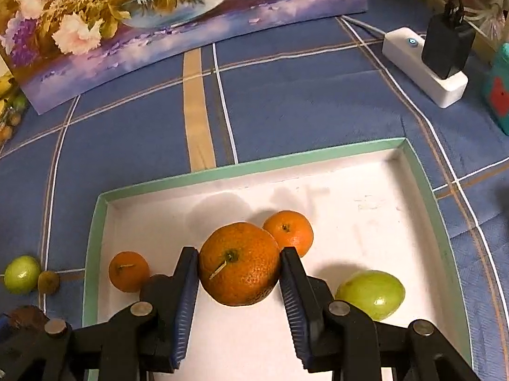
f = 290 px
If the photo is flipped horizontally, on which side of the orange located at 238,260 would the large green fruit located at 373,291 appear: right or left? left
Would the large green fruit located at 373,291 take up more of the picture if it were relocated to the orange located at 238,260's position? yes
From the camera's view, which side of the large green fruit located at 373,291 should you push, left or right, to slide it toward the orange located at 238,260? right
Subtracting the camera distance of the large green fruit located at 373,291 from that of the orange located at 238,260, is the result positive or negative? negative
